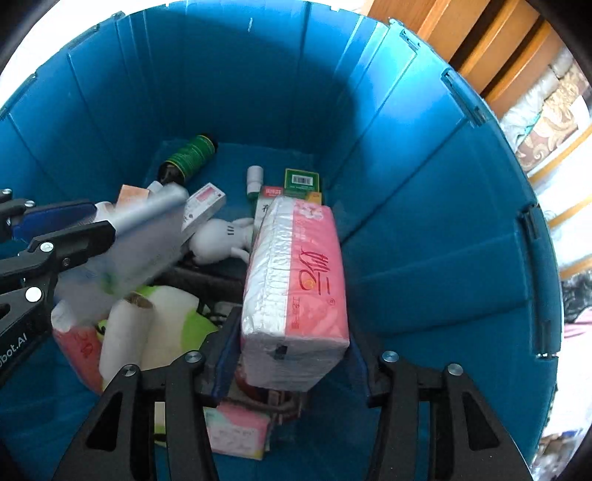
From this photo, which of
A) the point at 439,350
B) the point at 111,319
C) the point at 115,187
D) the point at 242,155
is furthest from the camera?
the point at 242,155

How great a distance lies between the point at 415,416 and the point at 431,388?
0.019m

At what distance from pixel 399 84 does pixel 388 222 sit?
13.1 centimetres

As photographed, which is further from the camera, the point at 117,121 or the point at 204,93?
the point at 204,93

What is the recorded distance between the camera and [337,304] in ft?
0.352

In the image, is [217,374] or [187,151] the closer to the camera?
[217,374]

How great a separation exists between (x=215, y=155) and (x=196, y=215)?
174 mm

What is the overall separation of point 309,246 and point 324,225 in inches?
0.93

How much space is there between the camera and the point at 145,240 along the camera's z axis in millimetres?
132

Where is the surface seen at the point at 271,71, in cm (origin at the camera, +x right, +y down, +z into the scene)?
(-3.1, -26.2, 25.3)

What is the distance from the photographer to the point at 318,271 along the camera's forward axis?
117mm

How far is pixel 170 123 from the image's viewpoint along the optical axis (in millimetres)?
330

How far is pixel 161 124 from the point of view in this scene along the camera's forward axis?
1.088 ft

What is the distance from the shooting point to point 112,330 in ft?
0.517

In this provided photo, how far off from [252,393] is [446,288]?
0.734 feet

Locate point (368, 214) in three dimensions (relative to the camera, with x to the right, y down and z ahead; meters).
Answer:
(0.068, -0.034, 0.194)

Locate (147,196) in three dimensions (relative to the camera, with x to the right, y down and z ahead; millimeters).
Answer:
(-198, -76, 261)

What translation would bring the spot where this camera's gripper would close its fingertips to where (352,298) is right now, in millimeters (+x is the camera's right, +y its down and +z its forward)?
(53, 5, 71)

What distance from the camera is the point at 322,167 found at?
1.155ft

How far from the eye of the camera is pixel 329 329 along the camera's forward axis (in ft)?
0.320

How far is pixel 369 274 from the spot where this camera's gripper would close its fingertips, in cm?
8.1

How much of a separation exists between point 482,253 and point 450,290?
27 mm

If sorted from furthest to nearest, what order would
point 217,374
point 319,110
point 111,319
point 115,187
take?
point 319,110, point 115,187, point 111,319, point 217,374

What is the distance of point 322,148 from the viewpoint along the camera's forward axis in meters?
0.360

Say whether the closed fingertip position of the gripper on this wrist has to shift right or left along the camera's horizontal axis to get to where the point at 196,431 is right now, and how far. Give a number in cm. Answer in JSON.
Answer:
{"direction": "left", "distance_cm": 2.7}

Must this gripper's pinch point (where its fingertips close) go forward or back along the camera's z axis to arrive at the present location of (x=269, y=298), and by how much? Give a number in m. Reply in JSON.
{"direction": "back", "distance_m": 0.026}
